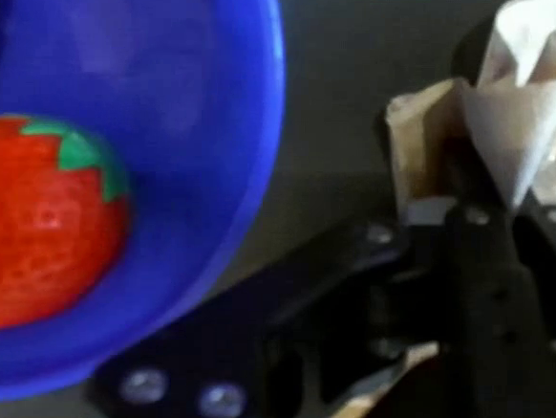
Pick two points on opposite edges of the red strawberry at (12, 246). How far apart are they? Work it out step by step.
Actual size ≈ 4.2 cm
Edge pixels: (1, 328), (30, 118)
Size in pixels = √((30 − 1)² + (328 − 118)²) = 212 px
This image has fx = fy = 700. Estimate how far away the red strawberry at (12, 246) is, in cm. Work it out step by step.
Distance = focal length × actual size / size in pixels = 700 × 4.2 / 212 = 13.9 cm
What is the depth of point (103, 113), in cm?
16.9
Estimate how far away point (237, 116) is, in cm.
14.4
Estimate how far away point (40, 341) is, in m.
0.148
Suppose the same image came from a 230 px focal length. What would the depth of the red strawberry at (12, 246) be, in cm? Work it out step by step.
Distance = focal length × actual size / size in pixels = 230 × 4.2 / 212 = 4.6 cm
